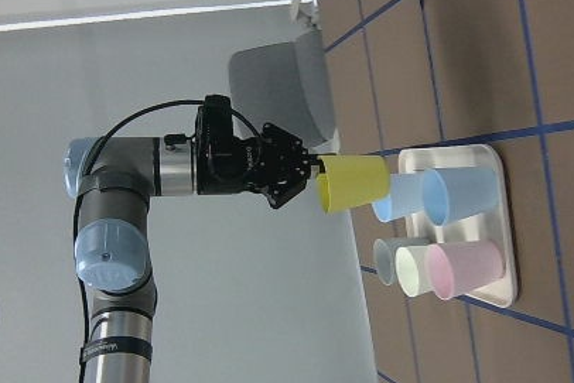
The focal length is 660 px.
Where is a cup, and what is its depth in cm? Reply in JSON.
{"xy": [460, 267], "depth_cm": 84.6}
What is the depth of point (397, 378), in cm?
134.2
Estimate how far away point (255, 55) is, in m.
2.25
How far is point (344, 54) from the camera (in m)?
1.32
